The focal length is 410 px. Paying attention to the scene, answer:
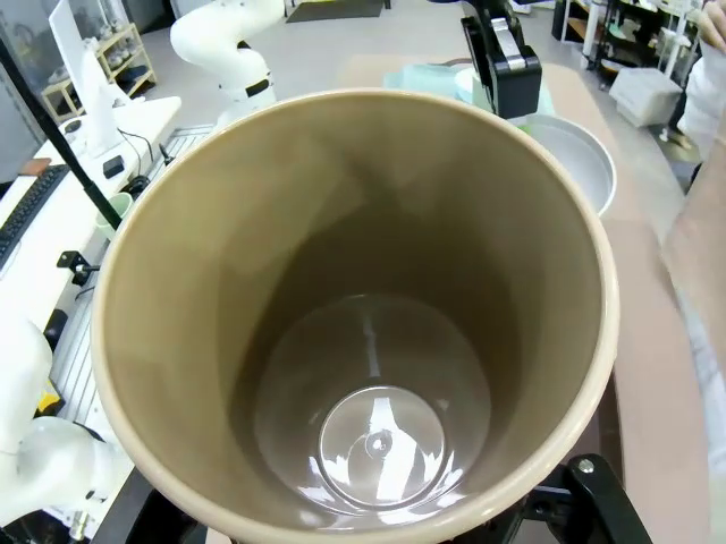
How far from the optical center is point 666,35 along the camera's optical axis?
185.1 cm

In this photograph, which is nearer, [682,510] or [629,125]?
[682,510]

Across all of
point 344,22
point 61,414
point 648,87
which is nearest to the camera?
point 61,414

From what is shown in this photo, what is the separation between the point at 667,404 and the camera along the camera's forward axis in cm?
39.6

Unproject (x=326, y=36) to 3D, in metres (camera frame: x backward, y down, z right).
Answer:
(-2.962, -2.017, -0.351)

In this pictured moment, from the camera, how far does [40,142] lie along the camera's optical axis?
198.7cm

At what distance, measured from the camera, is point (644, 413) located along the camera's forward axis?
0.397m

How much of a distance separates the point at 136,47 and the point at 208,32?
9.581 ft

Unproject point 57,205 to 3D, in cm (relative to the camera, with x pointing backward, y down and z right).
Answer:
(-85.7, -20.2, -82.5)

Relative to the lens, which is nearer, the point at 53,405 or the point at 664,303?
the point at 664,303

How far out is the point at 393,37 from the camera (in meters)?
2.835

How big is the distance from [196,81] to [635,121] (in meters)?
3.130

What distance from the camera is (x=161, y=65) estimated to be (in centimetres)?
313.5

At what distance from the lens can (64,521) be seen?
0.452 meters

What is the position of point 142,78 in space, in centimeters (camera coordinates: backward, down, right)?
(-271.5, -165.7, -184.6)

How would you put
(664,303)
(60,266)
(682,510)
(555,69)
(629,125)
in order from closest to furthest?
(682,510)
(664,303)
(60,266)
(555,69)
(629,125)

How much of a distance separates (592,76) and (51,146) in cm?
316.5

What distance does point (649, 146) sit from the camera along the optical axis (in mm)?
1932

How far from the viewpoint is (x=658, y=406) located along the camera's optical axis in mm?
397

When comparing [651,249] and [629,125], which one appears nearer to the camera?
[651,249]

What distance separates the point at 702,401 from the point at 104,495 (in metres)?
0.764

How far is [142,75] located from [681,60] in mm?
4261

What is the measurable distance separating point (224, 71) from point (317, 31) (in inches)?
115.37
